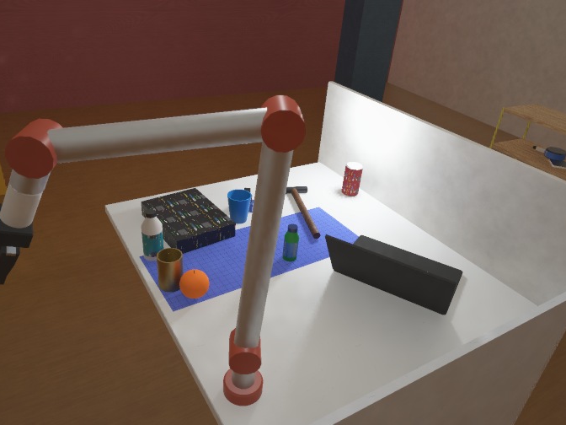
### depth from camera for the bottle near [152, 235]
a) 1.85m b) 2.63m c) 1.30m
c) 1.30m

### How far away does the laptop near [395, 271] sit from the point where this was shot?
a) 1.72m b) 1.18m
b) 1.18m

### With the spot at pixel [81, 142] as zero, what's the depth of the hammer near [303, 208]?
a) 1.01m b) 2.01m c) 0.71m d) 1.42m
a) 1.01m

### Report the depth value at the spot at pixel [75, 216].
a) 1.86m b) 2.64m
b) 2.64m

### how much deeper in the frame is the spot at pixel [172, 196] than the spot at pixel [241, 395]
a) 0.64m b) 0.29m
a) 0.64m

